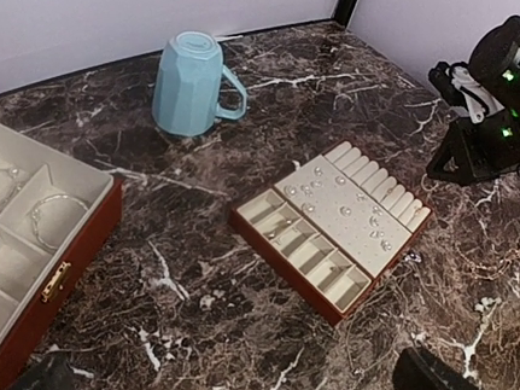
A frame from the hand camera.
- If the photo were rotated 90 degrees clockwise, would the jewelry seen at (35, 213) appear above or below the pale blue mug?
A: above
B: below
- A
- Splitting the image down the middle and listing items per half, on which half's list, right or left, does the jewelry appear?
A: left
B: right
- A
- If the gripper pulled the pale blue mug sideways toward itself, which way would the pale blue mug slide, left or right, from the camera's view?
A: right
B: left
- A
